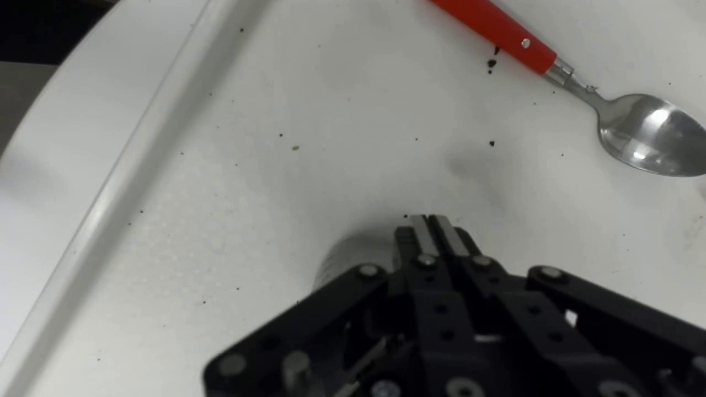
Input: Tell me the distance from the viewpoint to pixel [443, 19]. Roughly is fine.
Output: 23 cm
Input: Is the red-handled spoon at [642, 135] nearer to the camera than pixel [50, 355], or the other way round?
Output: The red-handled spoon at [642, 135]
Input: From where this photo was taken, how far away is the jug at [353, 255]? Roughly is fine.
Output: 27 cm
